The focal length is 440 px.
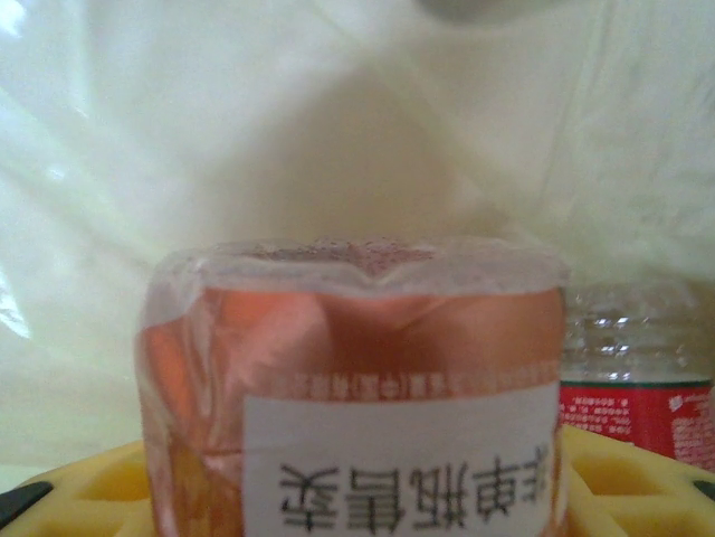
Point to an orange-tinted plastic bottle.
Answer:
[358, 380]

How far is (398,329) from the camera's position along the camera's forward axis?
56 mm

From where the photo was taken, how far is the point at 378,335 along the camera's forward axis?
0.184 feet

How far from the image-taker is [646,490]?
0.218 ft

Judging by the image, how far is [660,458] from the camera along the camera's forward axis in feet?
0.22

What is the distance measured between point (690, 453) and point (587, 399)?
0.104 feet

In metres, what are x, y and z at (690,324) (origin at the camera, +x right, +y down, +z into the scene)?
(0.109, 0.017, 0.142)

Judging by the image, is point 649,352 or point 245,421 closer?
point 245,421

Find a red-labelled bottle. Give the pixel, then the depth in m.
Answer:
(639, 380), 0.140 m

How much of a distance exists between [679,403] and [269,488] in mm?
140

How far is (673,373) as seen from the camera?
0.14 meters

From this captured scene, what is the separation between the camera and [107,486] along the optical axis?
70mm

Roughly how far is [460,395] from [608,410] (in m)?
0.11

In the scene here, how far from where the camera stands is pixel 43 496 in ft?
0.20

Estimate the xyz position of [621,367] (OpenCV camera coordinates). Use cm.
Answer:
(8.7, 3.1, 14.4)

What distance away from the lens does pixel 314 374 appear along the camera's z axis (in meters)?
0.06

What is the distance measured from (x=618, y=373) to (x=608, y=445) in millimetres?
83
